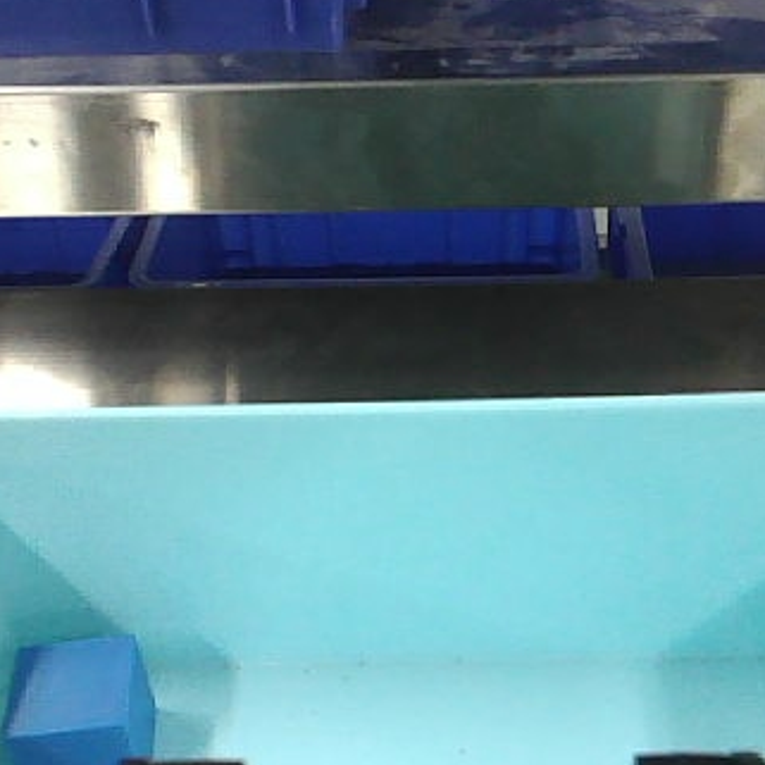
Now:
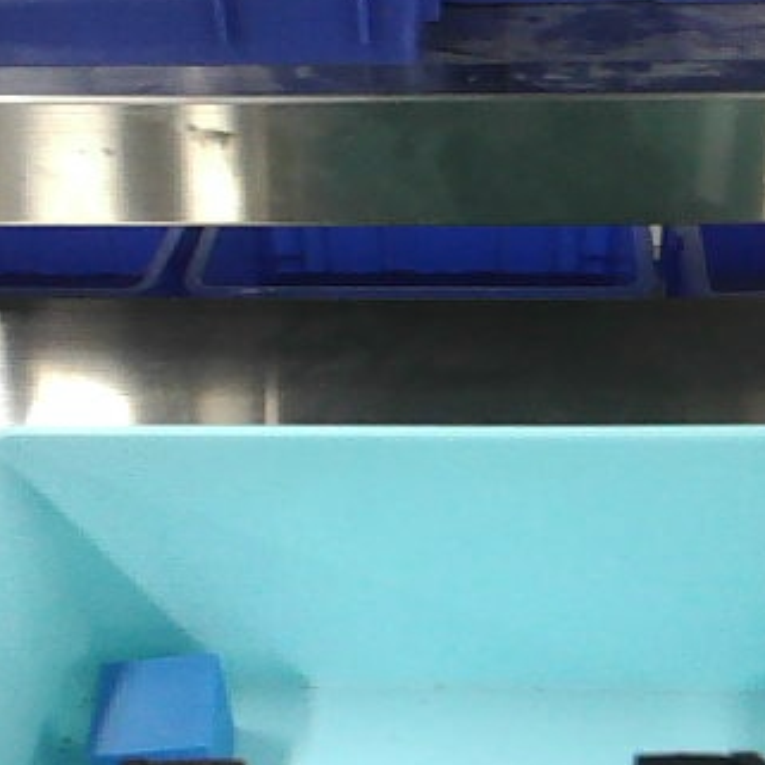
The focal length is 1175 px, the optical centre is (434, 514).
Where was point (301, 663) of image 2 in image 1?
[224, 643]
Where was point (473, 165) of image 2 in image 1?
[397, 151]
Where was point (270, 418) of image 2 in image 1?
[201, 400]
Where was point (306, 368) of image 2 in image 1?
[237, 355]
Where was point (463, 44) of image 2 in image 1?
[390, 31]
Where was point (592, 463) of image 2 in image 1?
[500, 437]
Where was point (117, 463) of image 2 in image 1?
[29, 447]
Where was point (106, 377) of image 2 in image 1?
[35, 369]
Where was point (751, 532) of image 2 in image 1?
[660, 502]
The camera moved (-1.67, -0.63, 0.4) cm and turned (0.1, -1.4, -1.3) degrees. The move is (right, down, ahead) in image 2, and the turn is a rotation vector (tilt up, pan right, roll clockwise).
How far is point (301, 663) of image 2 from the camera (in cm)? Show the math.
Match in image 1: (224, 643)
Lens distortion: small
Without the rotation = (224, 643) rotated by (-0.1, 1.4, 1.3) degrees = (251, 640)
Disparity in x = 251 - 301 = -50 px
Pixels from centre = 251 - 434 = -183 px
Depth = (focal length * move right - pixels from centre * move ahead) / disparity = (1175 * (-1.67) - (-183) * 0.4) / (-50) = (-1962.25 - (-73.2)) / (-50) = -1889.05 / (-50) = 37.8 cm
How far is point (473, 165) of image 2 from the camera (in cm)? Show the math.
Match in image 1: (397, 151)
Lens distortion: small
Without the rotation = (397, 151) rotated by (-0.1, 1.4, 1.3) degrees = (434, 153)
Disparity in x = 434 - 473 = -39 px
Pixels from centre = 434 - 434 = 0 px
Depth = (focal length * move right - pixels from centre * move ahead) / disparity = (1175 * (-1.67) - 0 * 0.4) / (-39) = (-1962.25 - 0) / (-39) = -1962.25 / (-39) = 50.3 cm
